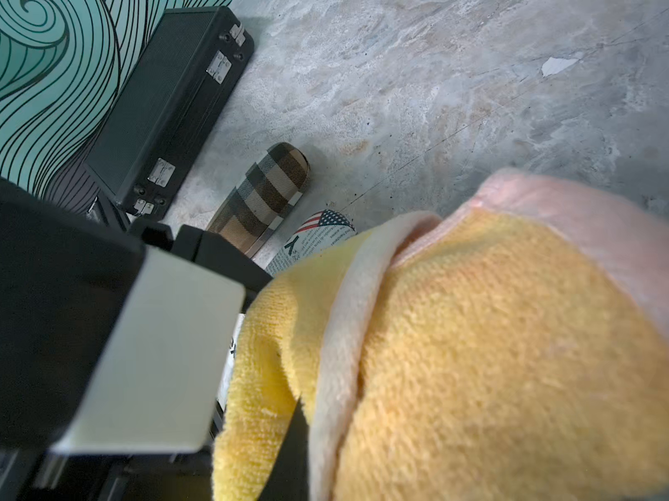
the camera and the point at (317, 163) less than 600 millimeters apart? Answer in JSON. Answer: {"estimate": true}
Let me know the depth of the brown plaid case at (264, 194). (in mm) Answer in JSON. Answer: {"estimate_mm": 282}
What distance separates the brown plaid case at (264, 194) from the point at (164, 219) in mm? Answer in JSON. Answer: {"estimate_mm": 241}
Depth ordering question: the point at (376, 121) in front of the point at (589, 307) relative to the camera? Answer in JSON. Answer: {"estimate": false}
